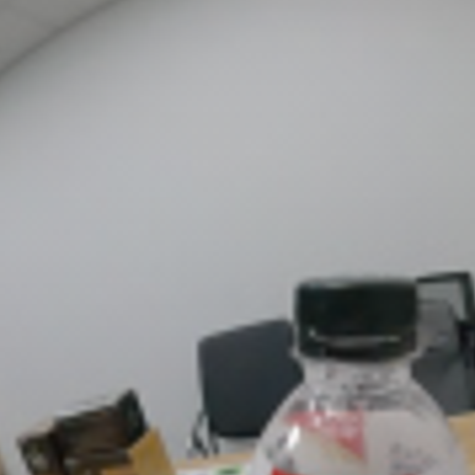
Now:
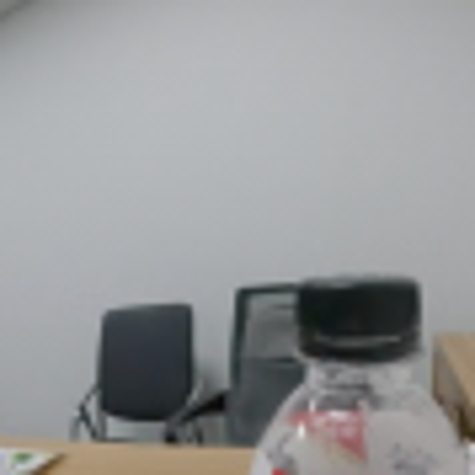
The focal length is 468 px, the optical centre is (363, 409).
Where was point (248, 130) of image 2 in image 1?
[304, 147]
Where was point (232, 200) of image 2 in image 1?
[302, 214]
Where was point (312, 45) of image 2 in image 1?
[345, 58]
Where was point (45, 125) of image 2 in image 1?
[83, 170]
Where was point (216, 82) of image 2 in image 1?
[260, 105]
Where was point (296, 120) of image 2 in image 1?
[348, 131]
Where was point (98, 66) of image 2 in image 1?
[128, 105]
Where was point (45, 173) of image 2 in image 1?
[95, 217]
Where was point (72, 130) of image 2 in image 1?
[115, 171]
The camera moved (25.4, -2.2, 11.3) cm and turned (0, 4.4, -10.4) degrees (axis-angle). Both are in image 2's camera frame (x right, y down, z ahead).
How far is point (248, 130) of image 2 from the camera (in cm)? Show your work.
Same point in image 1: (304, 147)
Lens distortion: too large to triangulate
Depth ~ 141.4 cm
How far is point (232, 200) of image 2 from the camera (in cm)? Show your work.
Same point in image 1: (302, 214)
Lens distortion: too large to triangulate
Depth ~ 150.3 cm
